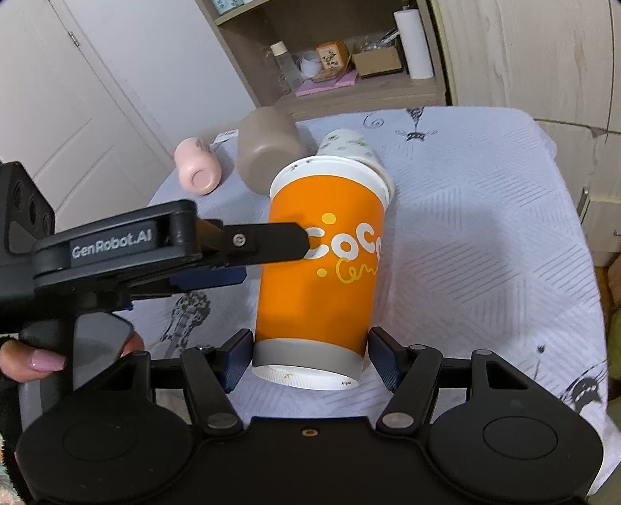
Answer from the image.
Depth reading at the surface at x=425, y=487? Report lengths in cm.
~3.6cm
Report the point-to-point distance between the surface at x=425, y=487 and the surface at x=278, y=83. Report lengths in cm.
~92.4cm
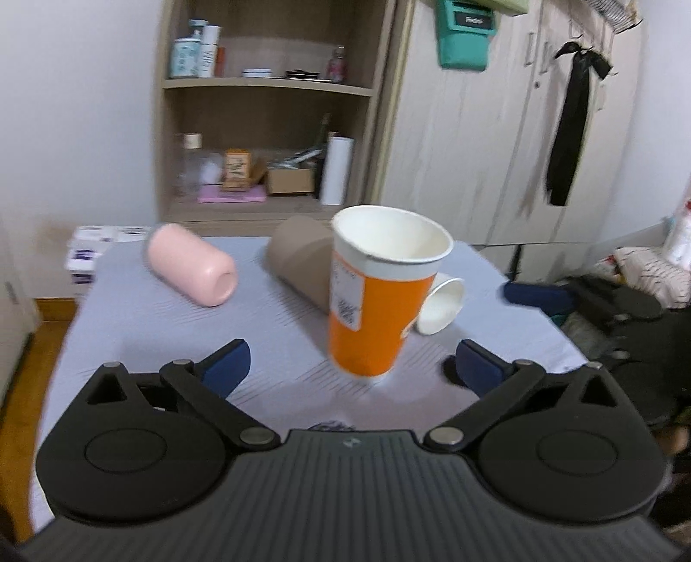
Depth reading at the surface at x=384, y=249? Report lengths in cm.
~25.3cm
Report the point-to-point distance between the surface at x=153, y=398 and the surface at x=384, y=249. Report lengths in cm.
~20.2cm
